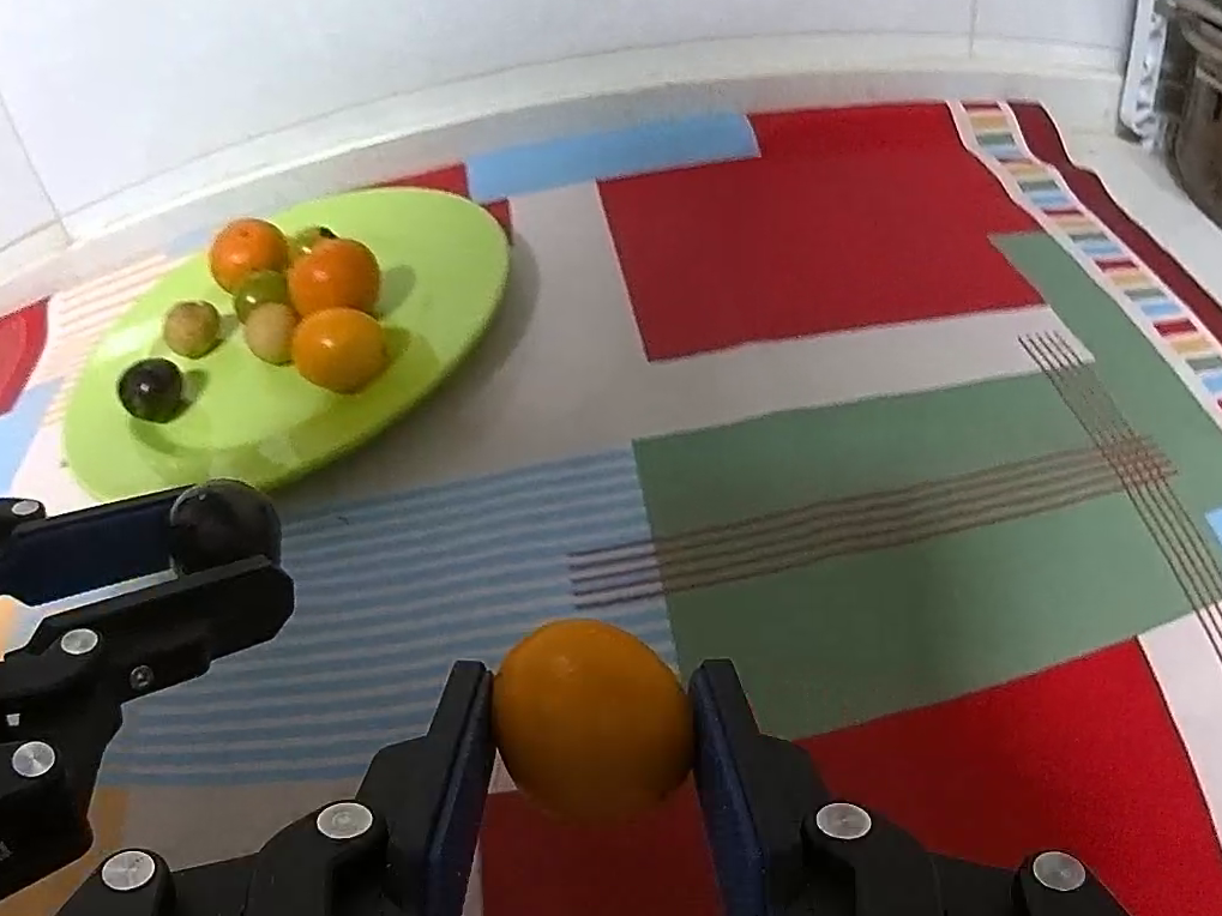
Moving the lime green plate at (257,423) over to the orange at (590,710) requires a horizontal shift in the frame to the right.
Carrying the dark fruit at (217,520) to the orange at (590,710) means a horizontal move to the right in the frame.
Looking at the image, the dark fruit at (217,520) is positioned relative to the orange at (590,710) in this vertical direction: up.
